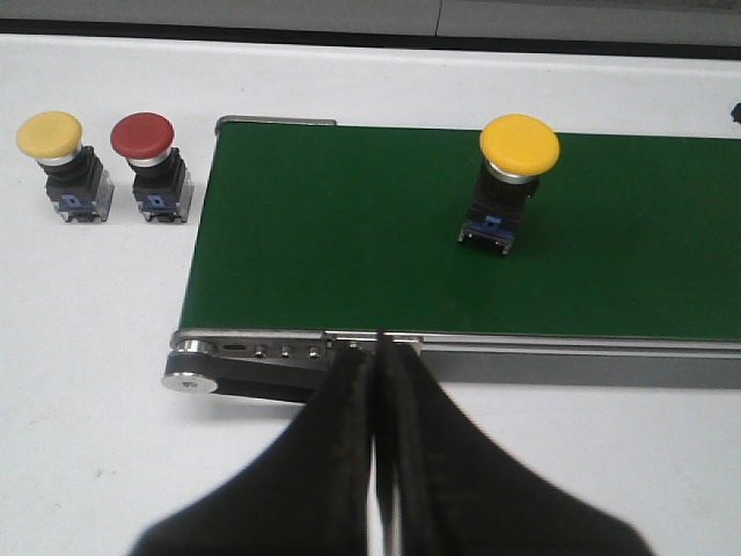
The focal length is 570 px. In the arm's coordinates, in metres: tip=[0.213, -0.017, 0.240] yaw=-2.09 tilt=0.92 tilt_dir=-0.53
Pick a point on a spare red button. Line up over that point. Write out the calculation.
Spare red button: pixel (152, 161)
Going straight down, the gripper lands at: (346, 544)
Error right in the picture ≈ -0.132 m
Error up in the picture ≈ 0.208 m
Picture right, in the arm's axes = (cos(yaw), sin(yaw)) = (cos(-2.09), sin(-2.09)) = (-0.496, -0.868)
Picture up, in the arm's axes = (-sin(yaw), cos(yaw)) = (0.868, -0.496)
Move = error right * picture right + error up * picture up = -0.132 * (-0.496, -0.868) + 0.208 * (0.868, -0.496) = (0.246, 0.011) m
New position = tip + move = (0.213, -0.017) + (0.246, 0.011) = (0.459, -0.006) m
Length of the move = sqrt(0.246^2 + 0.011^2) = 0.246 m
Lined up to begin with (within 0.02 m)? 0.246 >= 0.02, so no
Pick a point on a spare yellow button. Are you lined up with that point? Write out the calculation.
Spare yellow button: pixel (61, 161)
Going straight down, the gripper lands at: (346, 544)
Error right in the picture ≈ -0.188 m
Error up in the picture ≈ 0.207 m
Picture right, in the arm's axes = (cos(yaw), sin(yaw)) = (cos(-2.09), sin(-2.09)) = (-0.496, -0.868)
Picture up, in the arm's axes = (-sin(yaw), cos(yaw)) = (0.868, -0.496)
Move = error right * picture right + error up * picture up = -0.188 * (-0.496, -0.868) + 0.207 * (0.868, -0.496) = (0.273, 0.061) m
New position = tip + move = (0.213, -0.017) + (0.273, 0.061) = (0.486, 0.044) m
Length of the move = sqrt(0.273^2 + 0.061^2) = 0.280 m
Lined up (within 0.02 m)? 0.280 >= 0.02, so no
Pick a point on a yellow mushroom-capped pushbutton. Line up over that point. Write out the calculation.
Yellow mushroom-capped pushbutton: pixel (510, 177)
Going straight down, the gripper lands at: (346, 544)
Error right in the picture ≈ 0.074 m
Error up in the picture ≈ 0.154 m
Picture right, in the arm's axes = (cos(yaw), sin(yaw)) = (cos(-2.09), sin(-2.09)) = (-0.496, -0.868)
Picture up, in the arm's axes = (-sin(yaw), cos(yaw)) = (0.868, -0.496)
Move = error right * picture right + error up * picture up = 0.074 * (-0.496, -0.868) + 0.154 * (0.868, -0.496) = (0.097, -0.141) m
New position = tip + move = (0.213, -0.017) + (0.097, -0.141) = (0.310, -0.158) m
Length of the move = sqrt(0.097^2 + (-0.141)^2) = 0.171 m
Lined up to begin with (within 0.02 m)? 0.171 >= 0.02, so no
